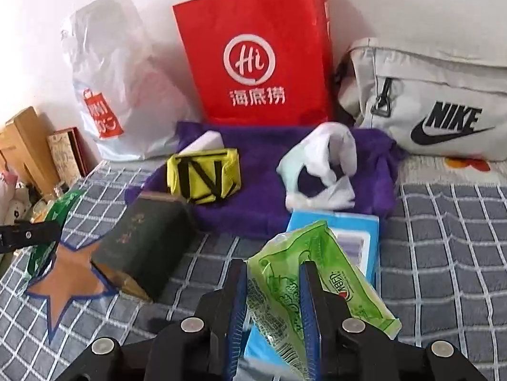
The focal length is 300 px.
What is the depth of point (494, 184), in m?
0.359
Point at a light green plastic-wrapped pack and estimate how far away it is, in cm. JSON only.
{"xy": [273, 268], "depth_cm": 11.8}
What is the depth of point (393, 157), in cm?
40.6
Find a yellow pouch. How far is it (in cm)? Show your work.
Location: (201, 178)
Edges: (167, 181), (239, 173)
Span in pixels = sqrt((239 - 167)**2 + (181 - 173)**2) = 72 px
Physical span ~ 10.5 cm
Depth = focal length * physical span / span in pixels = 300 * 10.5 / 72 = 43.8 cm
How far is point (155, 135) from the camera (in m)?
0.507
